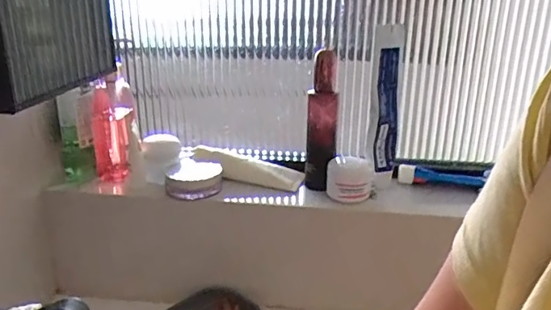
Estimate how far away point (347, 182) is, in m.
0.614
